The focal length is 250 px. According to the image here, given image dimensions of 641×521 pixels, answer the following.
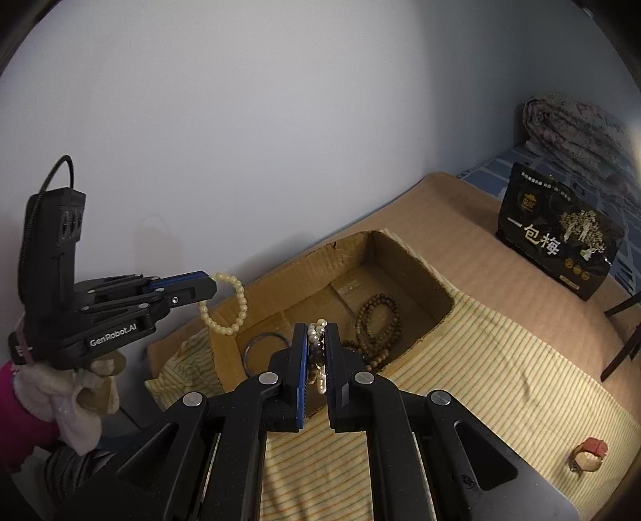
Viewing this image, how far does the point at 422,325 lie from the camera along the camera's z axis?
0.914ft

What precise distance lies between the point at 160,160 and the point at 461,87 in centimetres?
66.8

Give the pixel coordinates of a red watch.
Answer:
(587, 461)

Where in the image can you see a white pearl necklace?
[319, 353]

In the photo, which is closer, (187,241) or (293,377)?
(293,377)

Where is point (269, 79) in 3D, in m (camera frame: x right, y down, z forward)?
(-0.063, -0.254, 0.260)

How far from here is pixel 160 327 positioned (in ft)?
1.222

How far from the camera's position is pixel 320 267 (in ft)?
1.117

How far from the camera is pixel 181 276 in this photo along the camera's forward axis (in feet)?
0.639

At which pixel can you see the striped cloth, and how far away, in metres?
(501,385), 0.202 metres

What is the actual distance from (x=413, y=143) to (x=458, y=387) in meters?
0.459

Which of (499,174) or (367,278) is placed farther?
(499,174)

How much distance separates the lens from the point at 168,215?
0.972ft

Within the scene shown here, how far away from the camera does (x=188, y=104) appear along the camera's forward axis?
230 mm

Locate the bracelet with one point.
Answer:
(236,305)

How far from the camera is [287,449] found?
0.216 metres

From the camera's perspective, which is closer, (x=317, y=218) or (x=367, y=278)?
(x=367, y=278)

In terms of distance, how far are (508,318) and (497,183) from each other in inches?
17.97

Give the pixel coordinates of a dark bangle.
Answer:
[261,349]

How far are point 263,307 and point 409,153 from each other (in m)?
0.420

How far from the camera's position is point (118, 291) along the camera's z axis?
0.160m

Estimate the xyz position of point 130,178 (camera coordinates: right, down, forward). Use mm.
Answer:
(-241, -114, 239)
